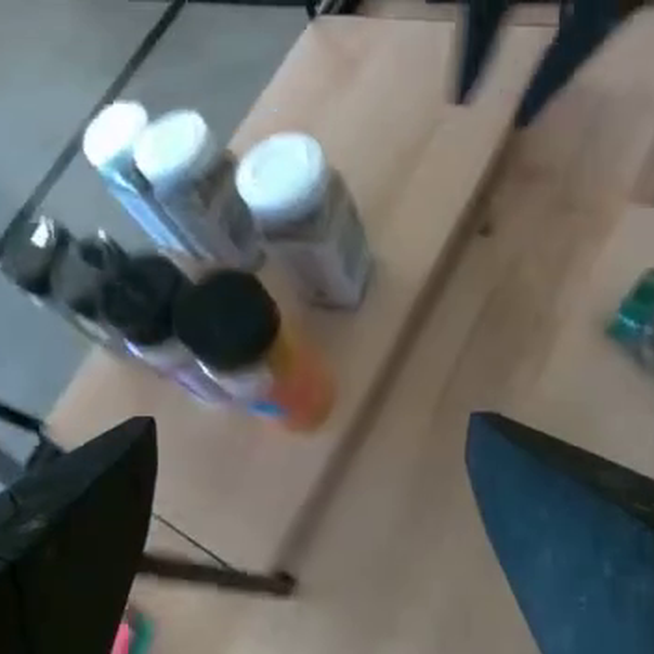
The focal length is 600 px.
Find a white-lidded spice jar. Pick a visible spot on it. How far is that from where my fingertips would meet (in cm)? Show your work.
Where the fingertips would meet: at (307, 444), depth ≈ 11.0 cm
White-lidded spice jar: at (294, 194), depth ≈ 27.6 cm
Forward = object depth - fingertip depth = 27.6 - 11.0 = 16.6 cm
Right of the fingertips ≈ 1.0 cm
Down from the fingertips ≈ -8.5 cm
Distance = √(forward² + right² + down²) = √(16.6² + 1.0² + (-8.5)²) = 18.7 cm
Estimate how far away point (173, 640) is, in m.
0.362
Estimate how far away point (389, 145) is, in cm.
40.6
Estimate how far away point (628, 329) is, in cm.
30.9
